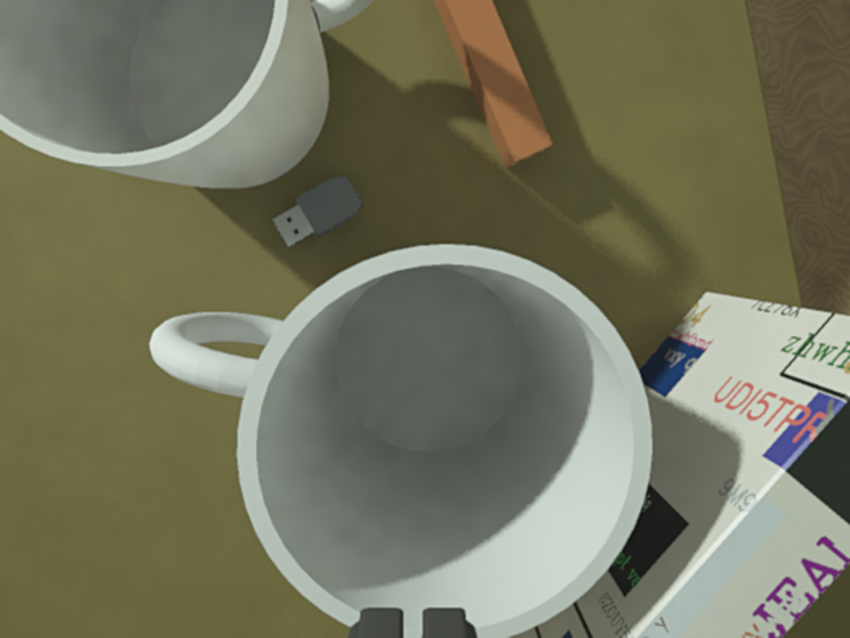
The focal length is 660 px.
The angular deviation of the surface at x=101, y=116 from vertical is 2 deg.
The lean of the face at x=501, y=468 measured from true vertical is 3 deg.
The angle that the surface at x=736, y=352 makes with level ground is 90 deg.
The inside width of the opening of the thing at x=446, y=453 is 8.6 centimetres.
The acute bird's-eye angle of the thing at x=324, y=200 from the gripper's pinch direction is 30 deg.
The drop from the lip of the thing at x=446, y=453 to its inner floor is 11.7 centimetres.
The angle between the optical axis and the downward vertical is 7 deg.
